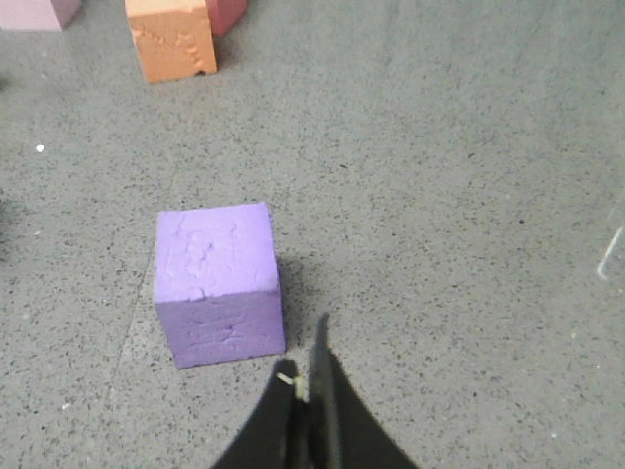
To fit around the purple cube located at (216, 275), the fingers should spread 5.7 centimeters.
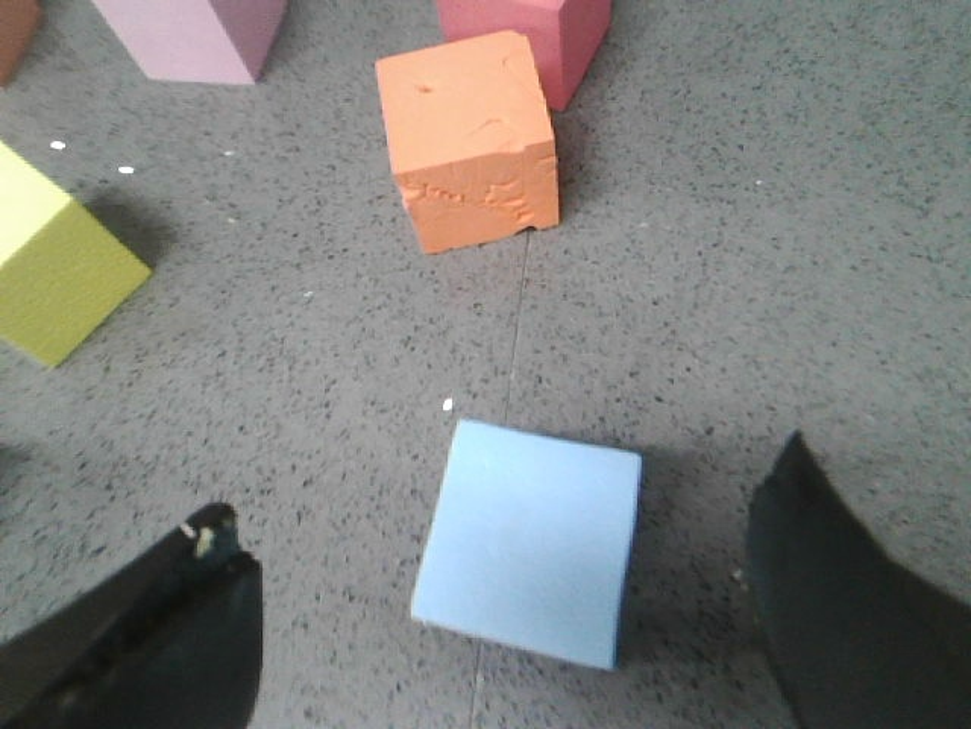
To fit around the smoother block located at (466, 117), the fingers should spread 6.2 centimeters.
